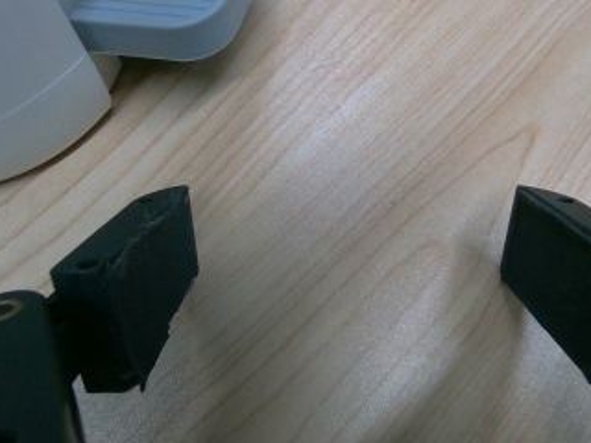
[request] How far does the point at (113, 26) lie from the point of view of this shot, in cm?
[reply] 10.1
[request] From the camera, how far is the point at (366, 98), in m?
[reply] 0.125
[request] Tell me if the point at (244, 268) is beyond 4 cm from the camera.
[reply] Yes.
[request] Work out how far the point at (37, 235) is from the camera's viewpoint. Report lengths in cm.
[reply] 11.1
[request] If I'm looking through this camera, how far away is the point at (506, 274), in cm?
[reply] 9.7
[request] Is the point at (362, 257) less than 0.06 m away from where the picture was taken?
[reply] No.
